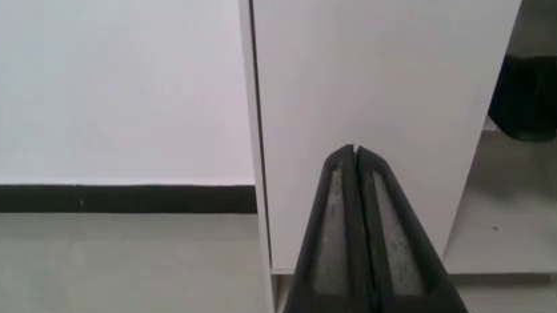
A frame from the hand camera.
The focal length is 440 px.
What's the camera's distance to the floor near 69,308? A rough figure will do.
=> About 0.69m.
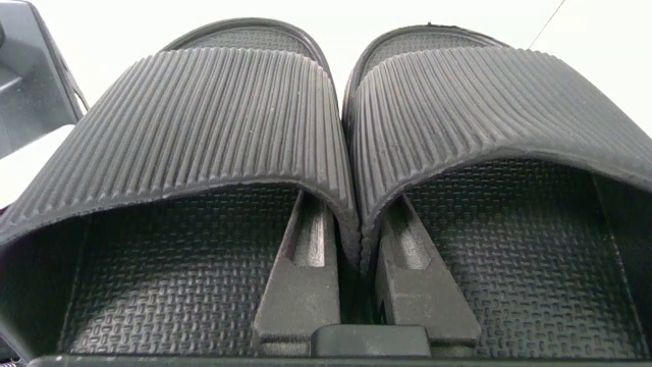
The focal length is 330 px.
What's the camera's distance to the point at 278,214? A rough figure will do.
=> About 0.10m.
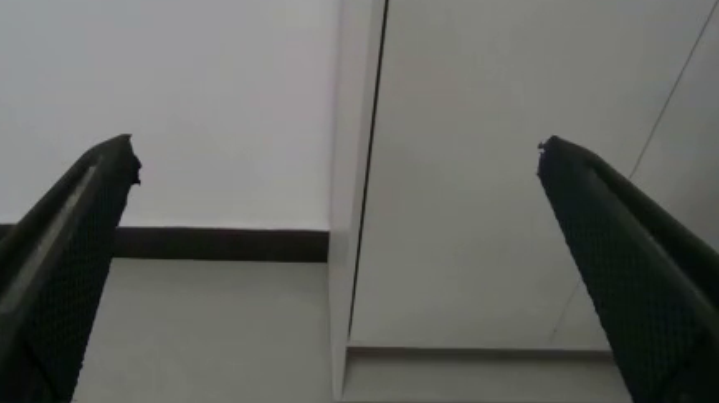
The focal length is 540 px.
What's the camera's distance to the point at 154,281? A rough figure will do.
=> About 0.78m.
